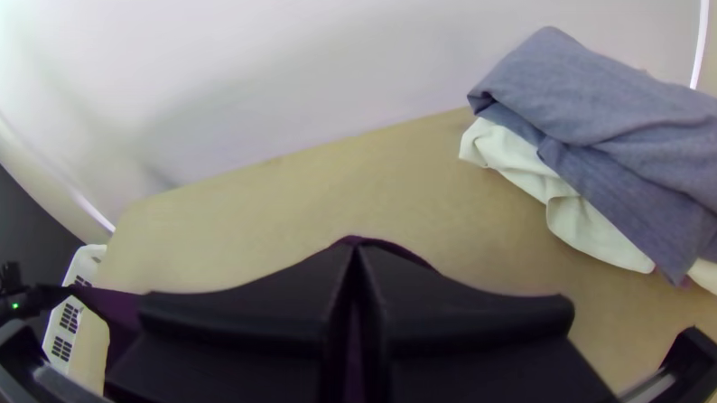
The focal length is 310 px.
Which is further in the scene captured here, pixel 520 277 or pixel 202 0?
pixel 202 0

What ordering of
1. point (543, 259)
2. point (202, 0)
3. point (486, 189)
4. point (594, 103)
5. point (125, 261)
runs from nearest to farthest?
point (594, 103) < point (543, 259) < point (486, 189) < point (202, 0) < point (125, 261)

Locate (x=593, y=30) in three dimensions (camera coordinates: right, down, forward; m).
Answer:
(0.374, -0.257, 0.325)

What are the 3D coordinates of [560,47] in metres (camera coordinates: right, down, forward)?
(0.190, -0.138, 0.218)

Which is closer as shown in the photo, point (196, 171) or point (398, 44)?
point (398, 44)

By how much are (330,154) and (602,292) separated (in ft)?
1.26

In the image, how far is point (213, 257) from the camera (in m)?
0.43

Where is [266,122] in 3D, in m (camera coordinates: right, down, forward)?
(-0.172, -0.145, 0.549)

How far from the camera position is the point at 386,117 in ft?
1.69

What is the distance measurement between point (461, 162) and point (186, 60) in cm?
48.2

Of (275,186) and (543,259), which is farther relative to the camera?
(275,186)

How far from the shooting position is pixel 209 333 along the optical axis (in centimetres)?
3.8

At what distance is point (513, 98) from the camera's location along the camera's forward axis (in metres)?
0.22

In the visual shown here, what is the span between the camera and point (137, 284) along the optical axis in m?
0.48

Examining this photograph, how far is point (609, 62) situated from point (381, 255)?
0.27 metres

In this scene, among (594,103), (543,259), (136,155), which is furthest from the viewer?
(136,155)

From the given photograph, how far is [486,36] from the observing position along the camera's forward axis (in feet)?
1.24

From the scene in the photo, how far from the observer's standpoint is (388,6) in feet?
1.19

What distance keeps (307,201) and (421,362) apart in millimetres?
379

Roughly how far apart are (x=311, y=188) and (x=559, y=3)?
457mm

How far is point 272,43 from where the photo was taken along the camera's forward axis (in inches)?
16.60

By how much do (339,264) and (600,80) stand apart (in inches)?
10.03

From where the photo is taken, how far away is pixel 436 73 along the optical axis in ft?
1.44
